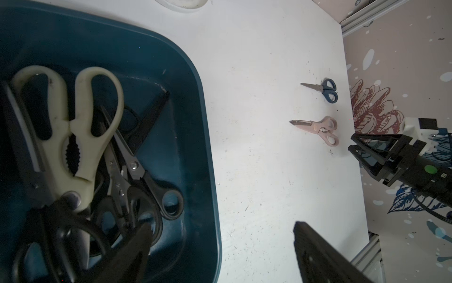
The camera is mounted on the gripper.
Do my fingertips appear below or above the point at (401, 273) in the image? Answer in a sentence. The fingertips appear above the point at (401, 273) in the image.
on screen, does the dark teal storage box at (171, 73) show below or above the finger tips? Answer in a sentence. The dark teal storage box at (171, 73) appears above the finger tips in the photo.
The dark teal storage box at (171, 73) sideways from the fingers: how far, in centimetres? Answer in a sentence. Lining my fingers up with the dark teal storage box at (171, 73) takes a sideways move of 6.0 centimetres left.
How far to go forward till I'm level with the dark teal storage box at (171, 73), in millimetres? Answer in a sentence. In the gripper's forward direction, the gap from the tips to the dark teal storage box at (171, 73) measures 130 millimetres.
